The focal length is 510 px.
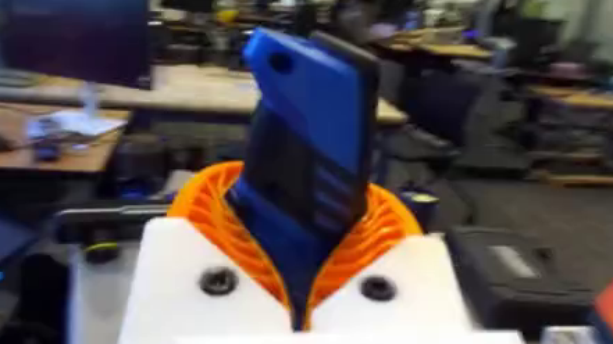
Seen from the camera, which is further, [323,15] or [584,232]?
[323,15]

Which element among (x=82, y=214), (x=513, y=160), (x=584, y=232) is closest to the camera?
(x=82, y=214)

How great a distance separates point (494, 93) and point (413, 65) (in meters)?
0.840

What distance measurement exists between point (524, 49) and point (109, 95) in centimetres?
324.2

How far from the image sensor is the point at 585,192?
11.921ft

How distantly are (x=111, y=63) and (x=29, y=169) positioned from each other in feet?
1.567

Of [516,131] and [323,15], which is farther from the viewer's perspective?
[323,15]

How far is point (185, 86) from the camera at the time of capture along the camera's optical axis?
202.4 centimetres

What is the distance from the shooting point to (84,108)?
5.334 ft

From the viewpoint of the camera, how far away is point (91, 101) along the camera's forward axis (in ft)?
5.191

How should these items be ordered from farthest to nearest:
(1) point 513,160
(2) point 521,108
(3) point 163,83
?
(2) point 521,108, (1) point 513,160, (3) point 163,83

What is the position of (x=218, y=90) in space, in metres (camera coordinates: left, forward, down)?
(0.356, 2.037, -0.331)

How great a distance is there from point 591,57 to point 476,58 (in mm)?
1252

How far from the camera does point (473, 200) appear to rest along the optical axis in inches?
121.94

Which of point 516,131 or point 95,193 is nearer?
point 95,193

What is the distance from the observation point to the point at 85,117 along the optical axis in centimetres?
154.1

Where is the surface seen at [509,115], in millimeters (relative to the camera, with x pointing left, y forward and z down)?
(-1635, 4143, -459)

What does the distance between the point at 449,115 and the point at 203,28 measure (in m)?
1.901

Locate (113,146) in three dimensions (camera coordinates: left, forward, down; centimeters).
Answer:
(53.6, 139.2, -7.2)

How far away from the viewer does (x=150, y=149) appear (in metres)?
2.449

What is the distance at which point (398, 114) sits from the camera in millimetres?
2238

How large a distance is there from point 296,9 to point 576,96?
8.945 ft

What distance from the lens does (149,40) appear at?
1451 mm
